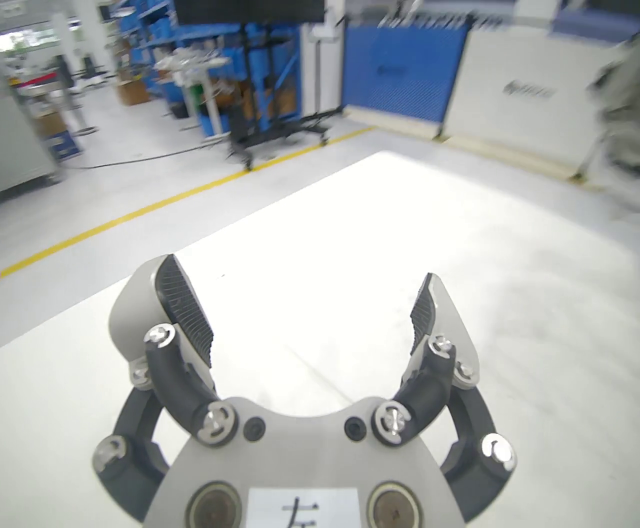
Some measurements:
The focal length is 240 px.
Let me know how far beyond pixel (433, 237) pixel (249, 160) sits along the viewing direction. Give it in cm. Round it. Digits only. 165
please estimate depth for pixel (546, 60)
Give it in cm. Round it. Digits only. 184
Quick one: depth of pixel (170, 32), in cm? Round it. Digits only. 330
